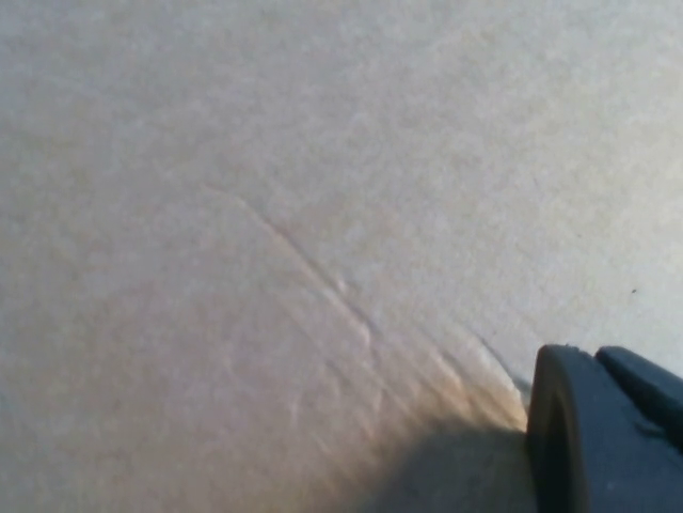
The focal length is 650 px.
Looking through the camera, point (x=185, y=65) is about 15 centimeters away.
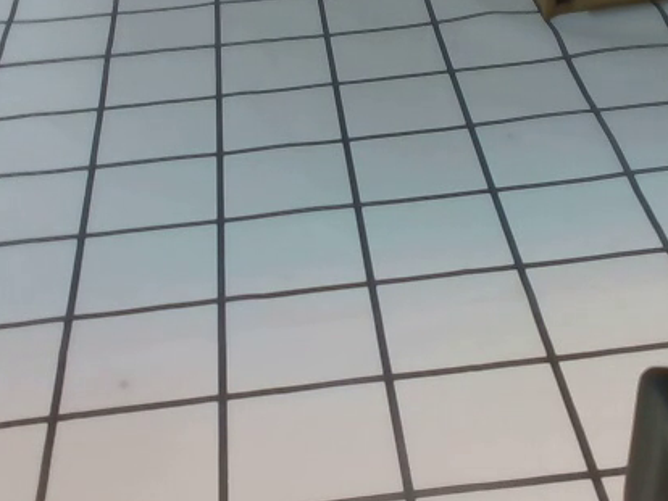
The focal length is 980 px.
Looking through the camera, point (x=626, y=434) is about 22 centimeters away.
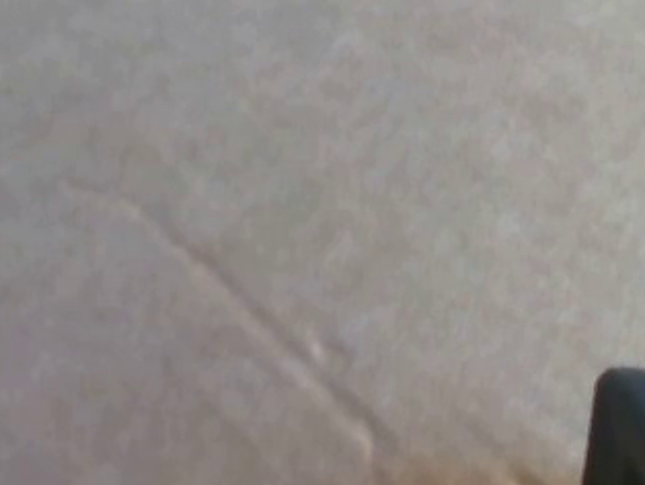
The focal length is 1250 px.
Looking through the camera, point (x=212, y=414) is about 14 centimeters away.
